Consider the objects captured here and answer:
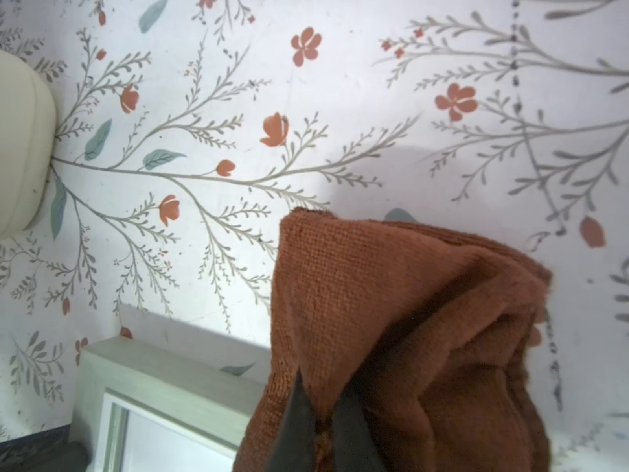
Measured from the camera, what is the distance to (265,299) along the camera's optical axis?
13.0cm

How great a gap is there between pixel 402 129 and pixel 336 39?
5.2cm

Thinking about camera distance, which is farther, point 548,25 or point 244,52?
point 244,52

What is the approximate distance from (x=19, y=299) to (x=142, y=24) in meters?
0.199

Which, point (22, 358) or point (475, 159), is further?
point (22, 358)

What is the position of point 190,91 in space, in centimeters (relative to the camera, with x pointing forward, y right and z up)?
(15.1, -7.0, 7.7)

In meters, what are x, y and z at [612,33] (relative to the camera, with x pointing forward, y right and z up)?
(0.088, 0.105, 0.066)

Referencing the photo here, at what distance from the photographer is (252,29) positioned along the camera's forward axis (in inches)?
5.43

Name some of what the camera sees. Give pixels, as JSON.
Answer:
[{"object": "brown cloth", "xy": [399, 306]}]

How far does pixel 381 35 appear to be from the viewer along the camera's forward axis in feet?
0.378

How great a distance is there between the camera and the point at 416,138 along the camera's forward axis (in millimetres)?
109

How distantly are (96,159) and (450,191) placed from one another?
211 mm

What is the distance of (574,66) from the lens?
0.091m

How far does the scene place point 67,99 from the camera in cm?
18.8

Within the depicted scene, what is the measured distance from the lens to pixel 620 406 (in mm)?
84

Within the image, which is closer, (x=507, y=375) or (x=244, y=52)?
(x=507, y=375)

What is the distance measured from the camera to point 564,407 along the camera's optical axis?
3.51 inches

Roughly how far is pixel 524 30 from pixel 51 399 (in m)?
0.319
